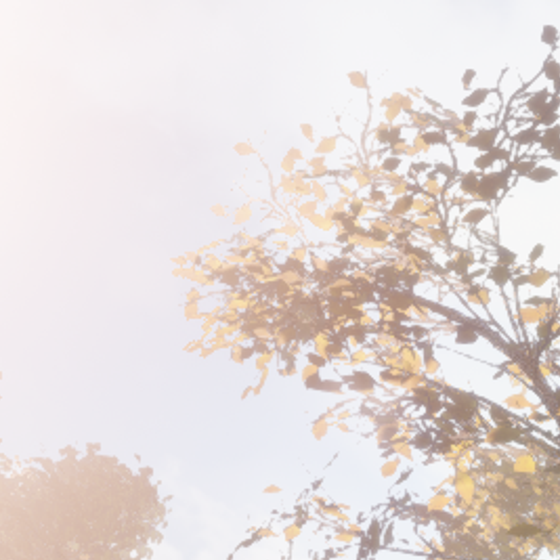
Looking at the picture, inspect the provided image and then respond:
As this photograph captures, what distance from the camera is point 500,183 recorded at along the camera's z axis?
19.7 m

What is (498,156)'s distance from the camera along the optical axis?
60.4 feet

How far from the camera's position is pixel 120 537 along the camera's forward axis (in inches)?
2050

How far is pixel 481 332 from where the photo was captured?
2313 centimetres

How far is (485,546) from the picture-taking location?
46649 millimetres

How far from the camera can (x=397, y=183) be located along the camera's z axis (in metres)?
20.2

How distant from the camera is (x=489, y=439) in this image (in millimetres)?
18499

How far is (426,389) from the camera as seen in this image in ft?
75.9

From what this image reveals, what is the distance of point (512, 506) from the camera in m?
43.1
